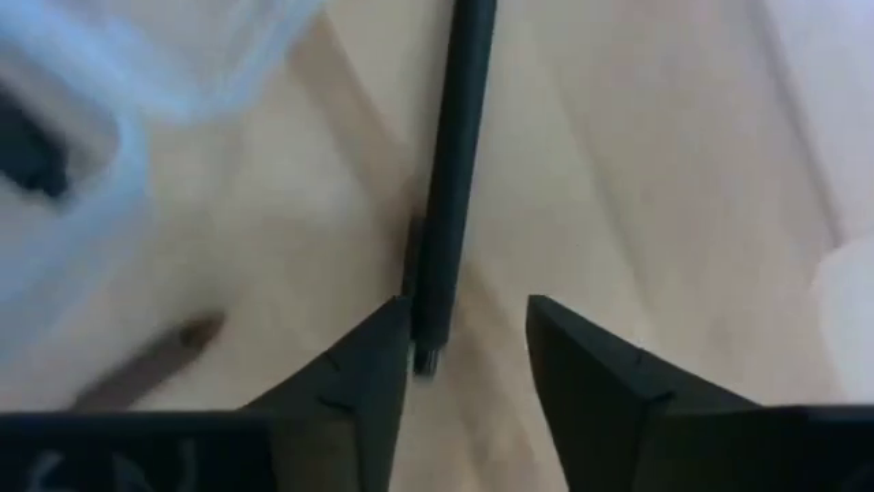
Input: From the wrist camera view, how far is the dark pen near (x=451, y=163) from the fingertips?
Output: roughly 41 mm
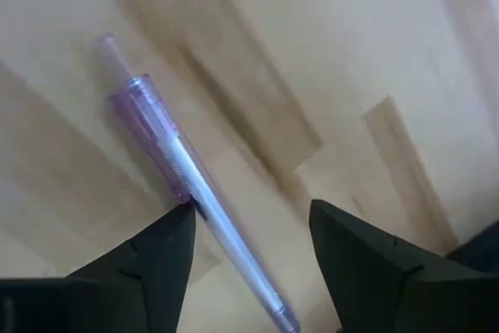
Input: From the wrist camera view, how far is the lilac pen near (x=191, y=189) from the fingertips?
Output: roughly 27 mm
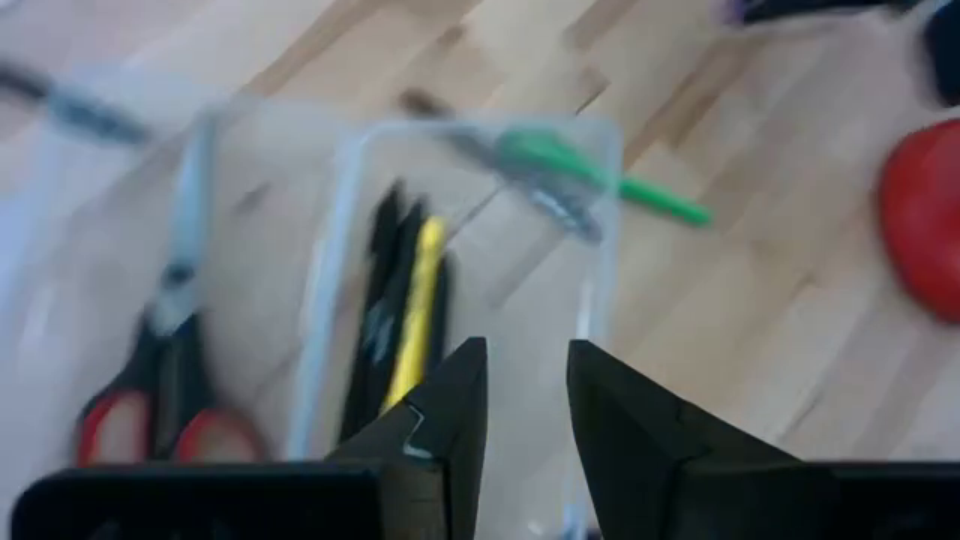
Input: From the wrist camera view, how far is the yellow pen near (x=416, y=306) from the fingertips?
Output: roughly 141 mm
